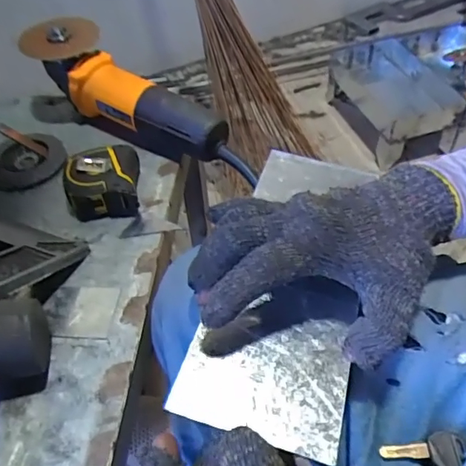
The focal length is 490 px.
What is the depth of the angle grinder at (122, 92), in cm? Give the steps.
Edge pixels: (34, 25), (253, 187)
Real size ≈ 32.5 cm
Size in the image = √((253 − 34)² + (187 − 25)²) = 272 px
Depth = focal length × real size ÷ size in the image = 490 × 32.5 ÷ 272 = 58.5 cm
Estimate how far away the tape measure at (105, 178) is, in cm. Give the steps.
Edge pixels: (62, 176), (139, 176)
Real size ≈ 8.3 cm
Size in the image = 139 − 62 = 77 px
Depth = focal length × real size ÷ size in the image = 490 × 8.3 ÷ 77 = 52.8 cm
